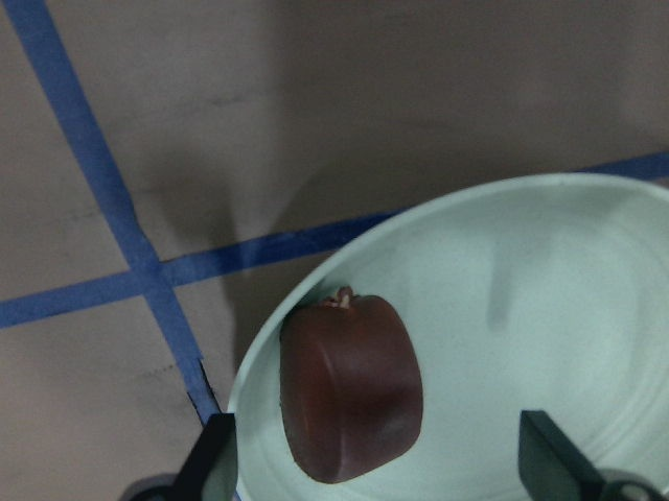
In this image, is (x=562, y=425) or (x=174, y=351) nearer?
(x=174, y=351)

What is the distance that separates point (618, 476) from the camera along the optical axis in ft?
0.733

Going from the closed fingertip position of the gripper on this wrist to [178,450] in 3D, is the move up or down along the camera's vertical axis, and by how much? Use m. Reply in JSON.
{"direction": "down", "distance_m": 0.027}

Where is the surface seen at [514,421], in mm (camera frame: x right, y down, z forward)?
(78, 76, 214)

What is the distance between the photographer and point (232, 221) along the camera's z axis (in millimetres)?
158

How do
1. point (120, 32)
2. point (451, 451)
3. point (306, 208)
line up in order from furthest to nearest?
point (451, 451) → point (306, 208) → point (120, 32)

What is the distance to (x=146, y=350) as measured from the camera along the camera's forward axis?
7.00 inches

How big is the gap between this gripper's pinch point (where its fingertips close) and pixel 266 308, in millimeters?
55

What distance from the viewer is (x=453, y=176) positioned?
16.0 centimetres

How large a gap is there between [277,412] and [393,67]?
0.130m

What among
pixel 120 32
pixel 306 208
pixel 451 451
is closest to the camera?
pixel 120 32

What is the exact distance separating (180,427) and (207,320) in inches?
2.19

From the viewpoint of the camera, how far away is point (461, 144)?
6.07 inches

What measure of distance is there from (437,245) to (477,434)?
10.1 cm

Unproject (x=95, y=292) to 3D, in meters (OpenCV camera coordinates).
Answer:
(-0.083, 0.015, 0.165)

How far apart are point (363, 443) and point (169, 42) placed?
12.6 centimetres

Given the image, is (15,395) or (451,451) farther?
(451,451)

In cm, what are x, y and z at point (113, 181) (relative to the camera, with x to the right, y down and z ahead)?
(-6.9, -2.1, 14.7)

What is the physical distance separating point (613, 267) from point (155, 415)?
186 mm

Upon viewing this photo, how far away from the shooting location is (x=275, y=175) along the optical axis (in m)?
0.152

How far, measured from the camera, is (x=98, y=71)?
0.133m

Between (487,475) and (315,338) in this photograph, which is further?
(487,475)

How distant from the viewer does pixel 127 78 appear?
134 millimetres

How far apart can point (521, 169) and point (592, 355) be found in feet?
0.304

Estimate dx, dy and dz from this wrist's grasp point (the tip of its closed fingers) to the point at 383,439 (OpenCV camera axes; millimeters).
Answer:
(2, -1, -14)

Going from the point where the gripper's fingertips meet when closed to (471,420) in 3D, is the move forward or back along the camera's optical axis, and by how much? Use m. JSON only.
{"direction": "forward", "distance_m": 0.050}

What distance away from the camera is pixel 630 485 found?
10.3cm
